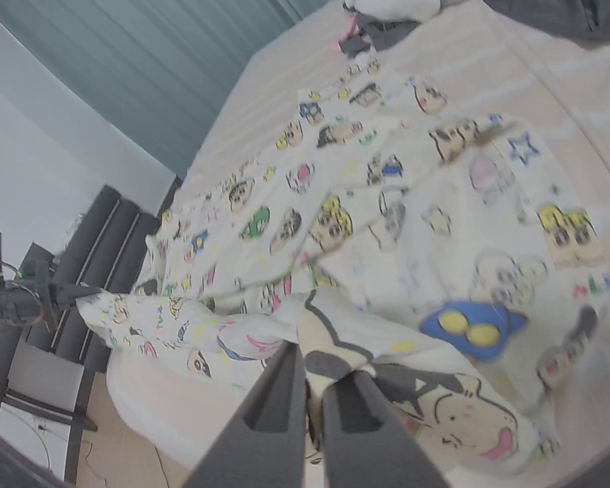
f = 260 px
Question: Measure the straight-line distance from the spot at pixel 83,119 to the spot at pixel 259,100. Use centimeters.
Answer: 184.4

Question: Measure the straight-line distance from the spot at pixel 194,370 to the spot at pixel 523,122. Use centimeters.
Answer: 36.2

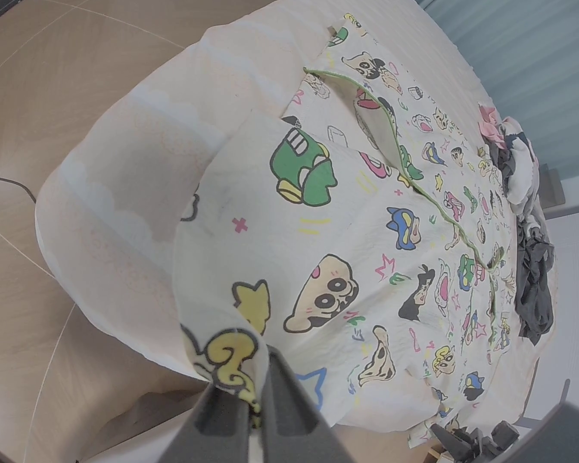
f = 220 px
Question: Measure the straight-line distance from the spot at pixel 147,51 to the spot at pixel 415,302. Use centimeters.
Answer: 92.1

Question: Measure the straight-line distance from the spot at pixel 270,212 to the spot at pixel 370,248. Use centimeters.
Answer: 7.6

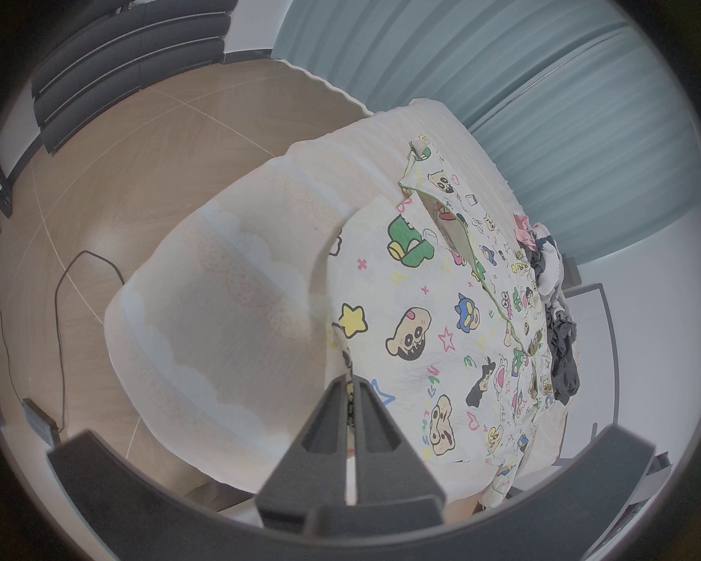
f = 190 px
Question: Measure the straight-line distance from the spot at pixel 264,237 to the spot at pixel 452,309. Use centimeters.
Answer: 17.8

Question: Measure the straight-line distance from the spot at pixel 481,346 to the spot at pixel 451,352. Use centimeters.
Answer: 7.1

